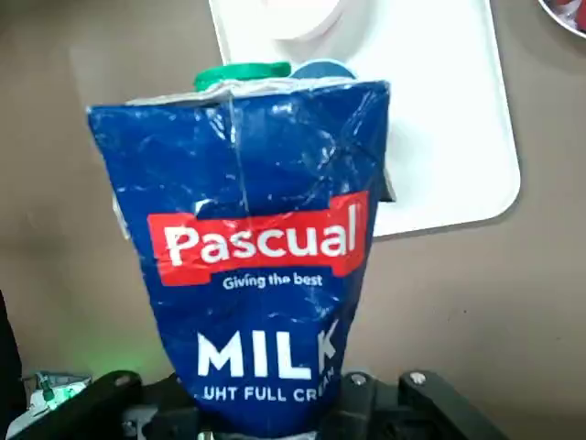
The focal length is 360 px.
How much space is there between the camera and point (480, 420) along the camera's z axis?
0.09 metres

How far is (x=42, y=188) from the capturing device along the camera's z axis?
1.892ft

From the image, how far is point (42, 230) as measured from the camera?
59.4 cm

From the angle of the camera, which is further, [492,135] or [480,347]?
[480,347]

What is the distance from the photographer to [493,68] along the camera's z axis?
306mm

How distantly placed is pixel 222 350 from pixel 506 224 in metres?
0.33

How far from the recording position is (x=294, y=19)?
369 millimetres

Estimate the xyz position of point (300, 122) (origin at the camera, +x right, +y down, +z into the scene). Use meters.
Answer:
(0.001, -0.019, 0.068)

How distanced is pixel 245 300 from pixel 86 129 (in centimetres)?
54.9

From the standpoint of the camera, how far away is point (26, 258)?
0.62m

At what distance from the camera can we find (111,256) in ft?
1.77

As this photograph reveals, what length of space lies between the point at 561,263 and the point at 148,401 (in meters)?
0.36

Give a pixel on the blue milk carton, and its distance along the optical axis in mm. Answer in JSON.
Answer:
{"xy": [251, 256], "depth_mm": 77}

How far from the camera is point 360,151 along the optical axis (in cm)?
7.2

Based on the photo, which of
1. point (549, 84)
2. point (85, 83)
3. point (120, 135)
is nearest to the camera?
point (120, 135)

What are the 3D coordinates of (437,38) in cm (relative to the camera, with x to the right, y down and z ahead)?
(13.1, -16.8, 32.2)

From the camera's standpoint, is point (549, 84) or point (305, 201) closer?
point (305, 201)
